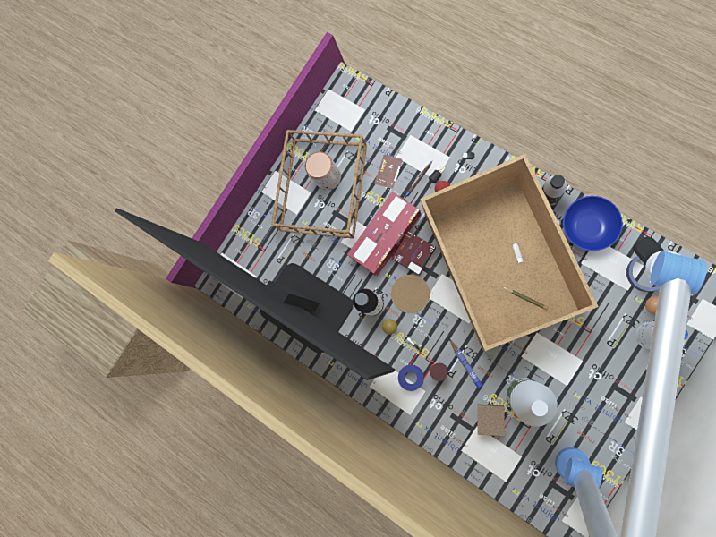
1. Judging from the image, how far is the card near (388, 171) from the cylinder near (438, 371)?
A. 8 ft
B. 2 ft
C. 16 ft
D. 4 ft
B
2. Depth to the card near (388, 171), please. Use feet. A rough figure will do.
5 ft
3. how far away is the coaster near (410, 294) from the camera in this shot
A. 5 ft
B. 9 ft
A
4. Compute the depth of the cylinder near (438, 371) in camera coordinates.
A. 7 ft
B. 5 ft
B
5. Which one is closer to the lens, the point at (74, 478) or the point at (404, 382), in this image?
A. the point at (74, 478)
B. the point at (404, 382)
B
